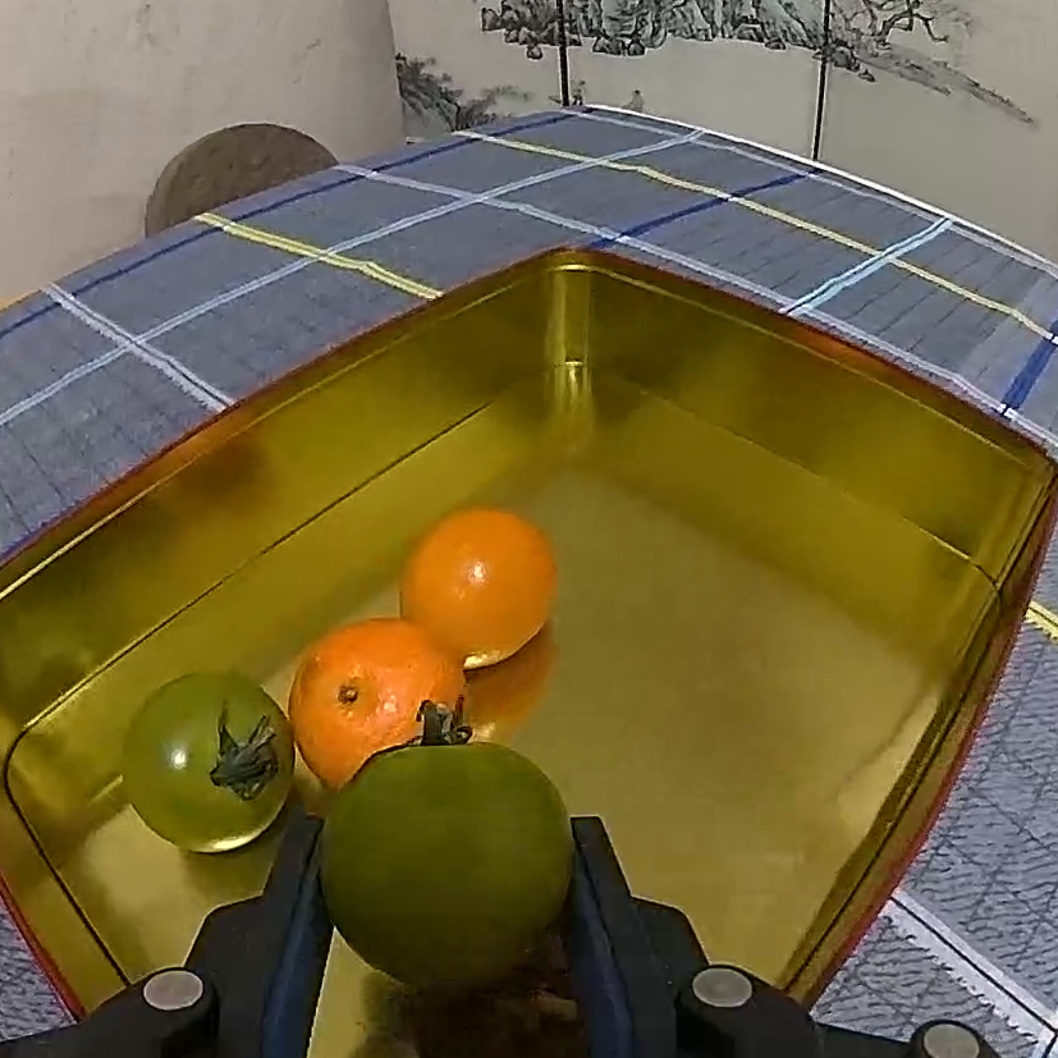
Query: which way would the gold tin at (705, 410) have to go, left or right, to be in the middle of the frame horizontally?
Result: left
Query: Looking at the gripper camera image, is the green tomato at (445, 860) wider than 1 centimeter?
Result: Yes
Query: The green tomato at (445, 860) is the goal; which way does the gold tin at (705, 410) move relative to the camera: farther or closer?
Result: closer
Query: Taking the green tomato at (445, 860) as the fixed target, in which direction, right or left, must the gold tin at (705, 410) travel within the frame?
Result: left
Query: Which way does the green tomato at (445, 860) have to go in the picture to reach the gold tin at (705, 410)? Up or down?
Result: up
